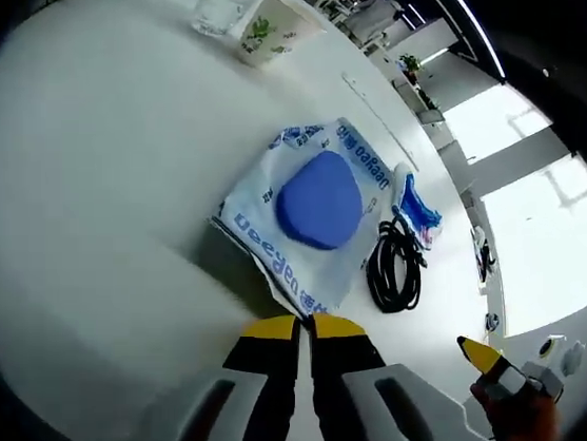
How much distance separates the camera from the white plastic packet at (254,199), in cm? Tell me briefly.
About 13.9 centimeters from the camera.
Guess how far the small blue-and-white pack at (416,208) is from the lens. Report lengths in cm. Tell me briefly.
The depth is 31.1 centimeters.
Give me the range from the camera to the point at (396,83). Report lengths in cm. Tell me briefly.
It's 306.8 centimeters away.
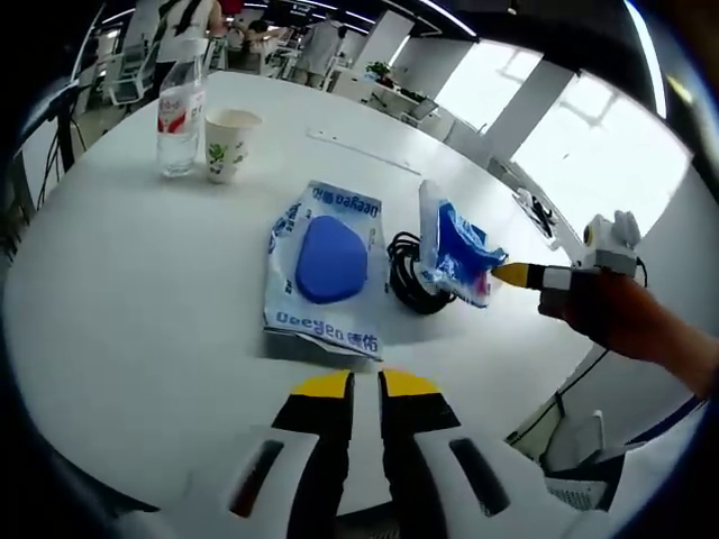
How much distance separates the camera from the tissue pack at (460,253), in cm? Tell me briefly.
About 22.0 centimeters from the camera.
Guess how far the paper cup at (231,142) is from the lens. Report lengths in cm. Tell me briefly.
The depth is 20.1 centimeters.
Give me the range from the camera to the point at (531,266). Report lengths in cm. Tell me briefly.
It's 19.9 centimeters away.
